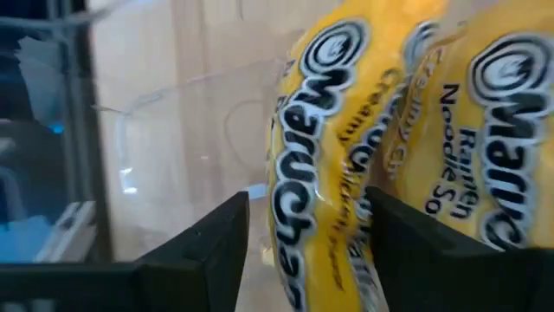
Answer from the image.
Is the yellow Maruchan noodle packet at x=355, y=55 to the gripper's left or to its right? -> right
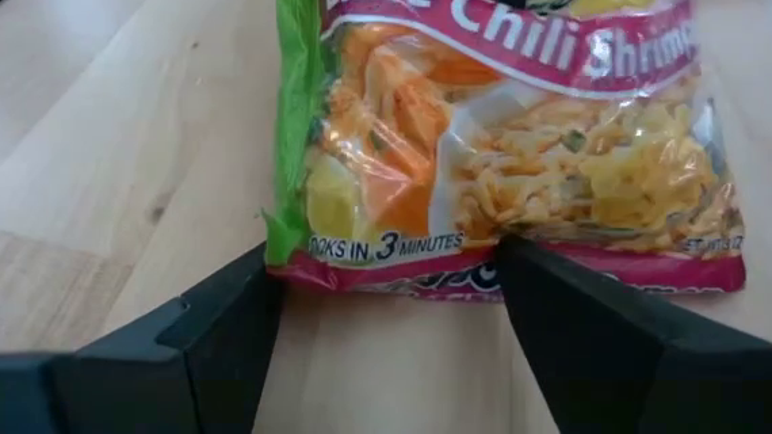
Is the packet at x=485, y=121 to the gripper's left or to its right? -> right
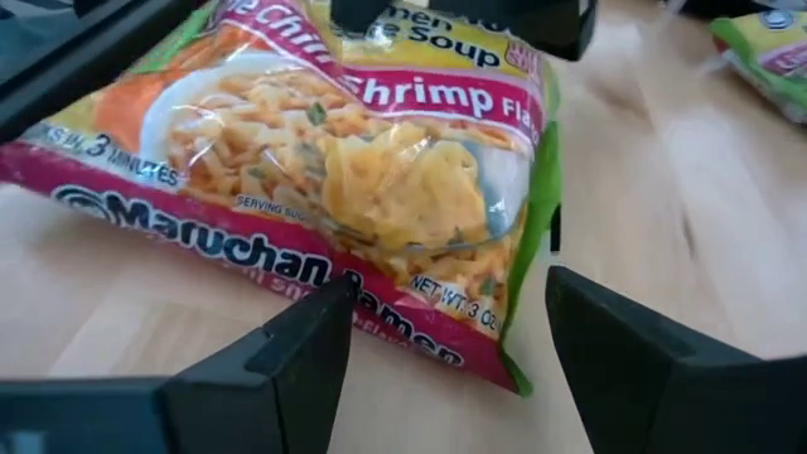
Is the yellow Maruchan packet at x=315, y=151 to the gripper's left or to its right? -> left
